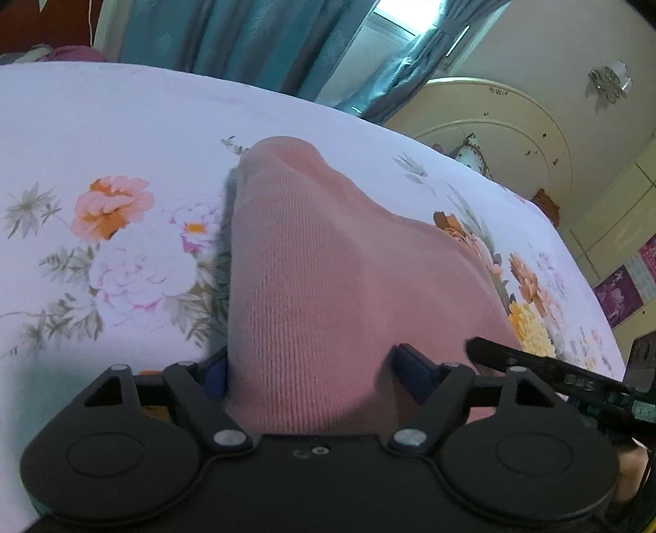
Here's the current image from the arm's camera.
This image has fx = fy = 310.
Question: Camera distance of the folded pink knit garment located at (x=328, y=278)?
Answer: Approx. 13.8 cm.

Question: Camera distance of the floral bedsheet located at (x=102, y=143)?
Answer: Approx. 18.6 cm.

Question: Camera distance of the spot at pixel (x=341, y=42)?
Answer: Approx. 85.8 cm.

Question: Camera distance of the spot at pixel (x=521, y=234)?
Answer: Approx. 50.2 cm.

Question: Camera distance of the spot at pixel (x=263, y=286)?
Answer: Approx. 12.8 cm.

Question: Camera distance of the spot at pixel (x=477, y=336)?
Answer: Approx. 19.2 cm.

